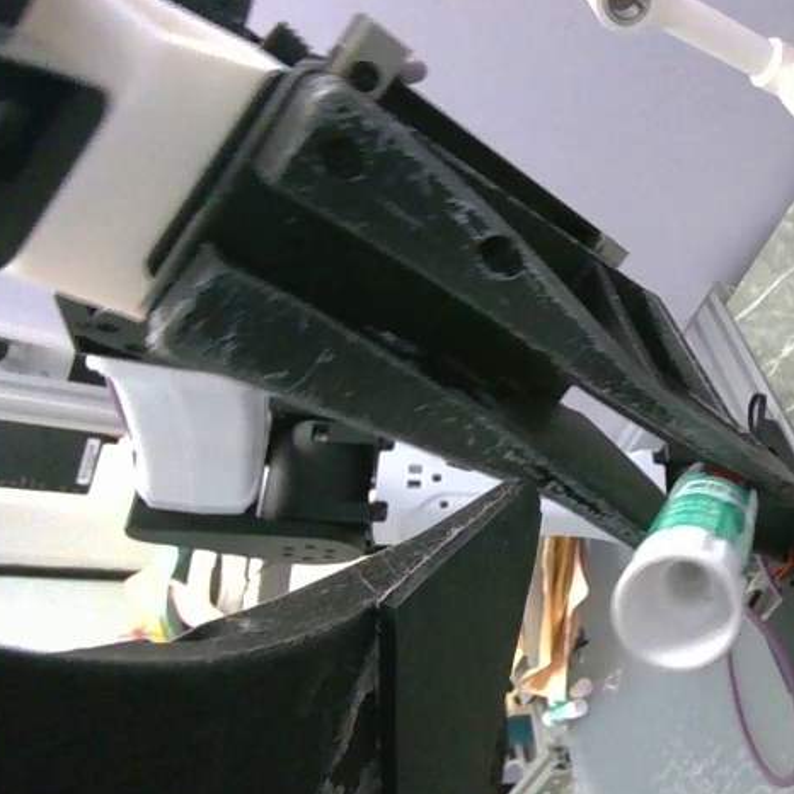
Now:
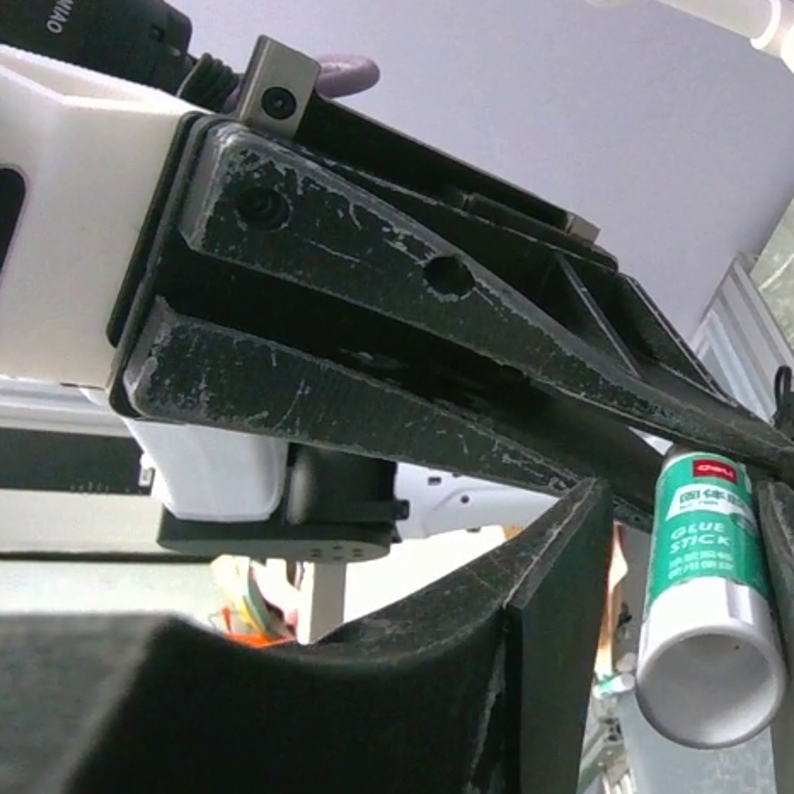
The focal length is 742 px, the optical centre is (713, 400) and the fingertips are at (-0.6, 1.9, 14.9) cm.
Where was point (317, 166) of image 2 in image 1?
[402, 128]
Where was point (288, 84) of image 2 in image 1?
[377, 60]
